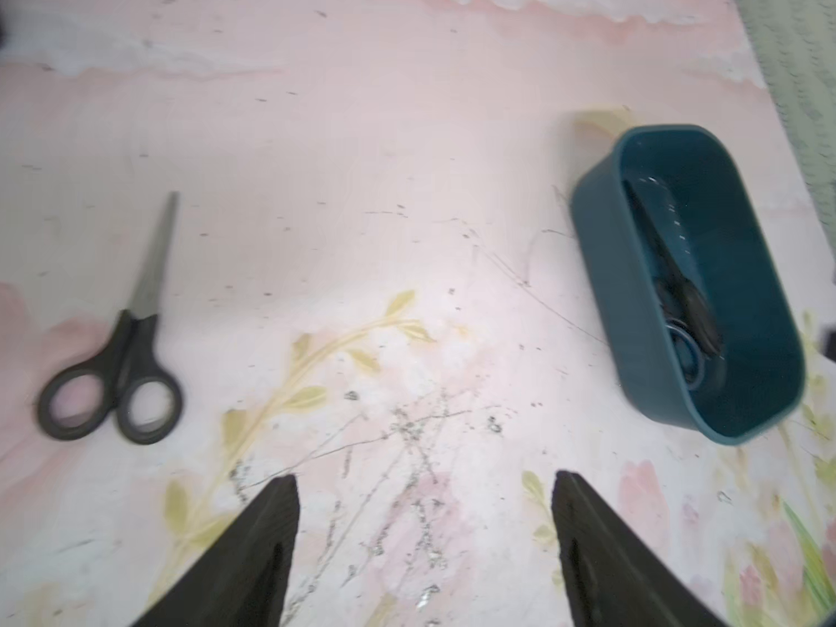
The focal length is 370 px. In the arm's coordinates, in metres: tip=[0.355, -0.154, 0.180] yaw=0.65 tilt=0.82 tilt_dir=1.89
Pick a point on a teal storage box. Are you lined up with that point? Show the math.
Teal storage box: at (678, 170)
Going straight down, the gripper lands at: (341, 443)
Error right in the picture ~ 0.319 m
Error up in the picture ~ 0.238 m
Picture right, in the arm's axes = (cos(yaw), sin(yaw)) = (cos(0.65), sin(0.65)) = (0.796, 0.605)
Picture up, in the arm's axes = (-sin(yaw), cos(yaw)) = (-0.605, 0.796)
Move = error right * picture right + error up * picture up = 0.319 * (0.796, 0.605) + 0.238 * (-0.605, 0.796) = (0.110, 0.382) m
New position = tip + move = (0.355, -0.154) + (0.110, 0.382) = (0.465, 0.228) m
Length of the move = sqrt(0.110**2 + 0.382**2) = 0.398 m
Lined up (within 0.02 m)? 0.398 >= 0.02, so no
